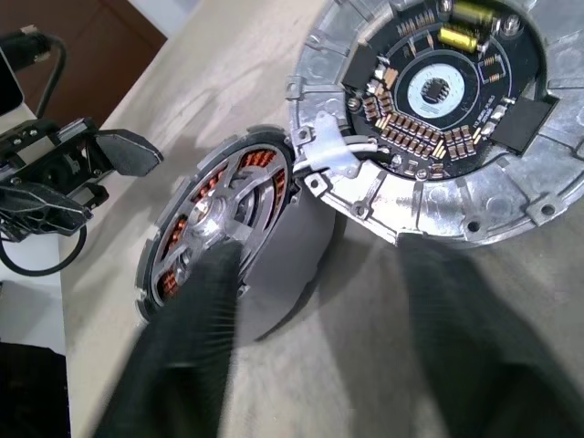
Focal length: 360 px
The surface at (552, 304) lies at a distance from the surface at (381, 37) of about 9 centimeters.
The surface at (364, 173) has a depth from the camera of 11 centimeters.
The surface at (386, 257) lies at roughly 12 centimeters from the camera.
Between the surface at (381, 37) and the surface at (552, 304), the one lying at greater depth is the surface at (381, 37).
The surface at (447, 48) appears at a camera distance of 11 centimeters.
